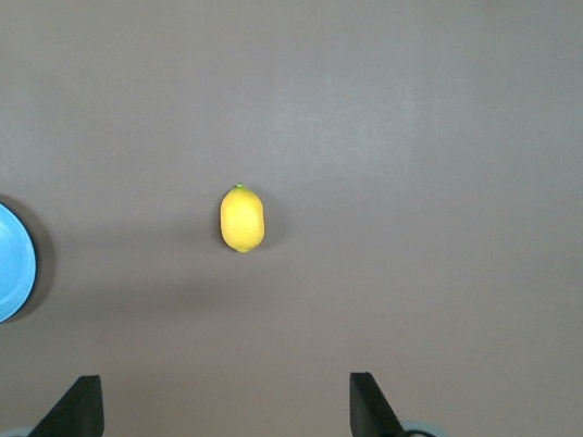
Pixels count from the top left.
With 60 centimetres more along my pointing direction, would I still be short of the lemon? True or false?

False.

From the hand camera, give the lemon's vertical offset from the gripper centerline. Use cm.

Move 4.2 centimetres up.

